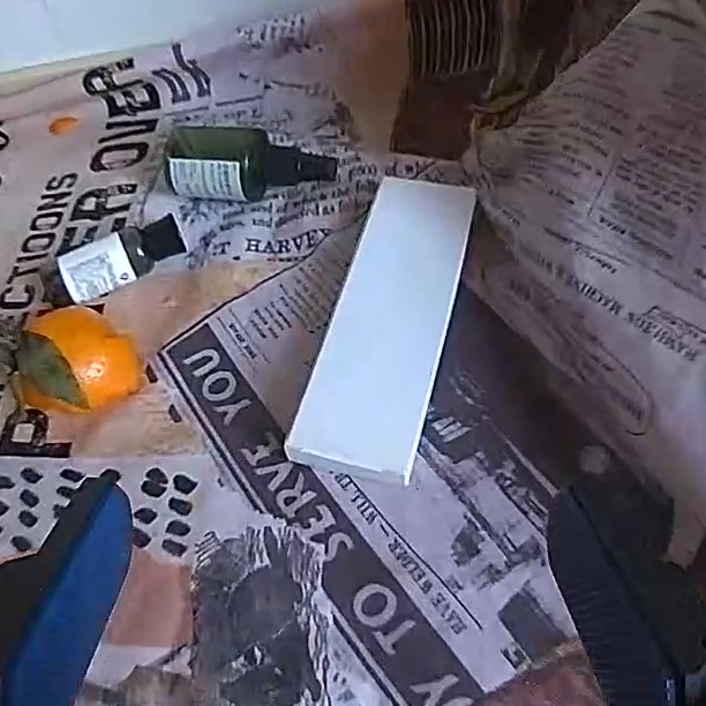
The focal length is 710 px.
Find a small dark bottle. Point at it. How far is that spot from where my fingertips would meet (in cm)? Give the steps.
Where the fingertips would meet: pixel (339, 509), depth ~ 12.9 cm
Small dark bottle: pixel (216, 163), depth ~ 35.5 cm
Forward = object depth - fingertip depth = 35.5 - 12.9 = 22.6 cm
Right of the fingertips ~ -6.1 cm
Down from the fingertips ~ -11.3 cm
Straight-line distance = sqrt(forward**2 + right**2 + down**2) = sqrt(22.6**2 + (-6.1)**2 + (-11.3)**2) = 26.0 cm
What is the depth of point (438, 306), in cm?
29.6
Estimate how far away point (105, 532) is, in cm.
10.2
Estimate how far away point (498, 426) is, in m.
0.28
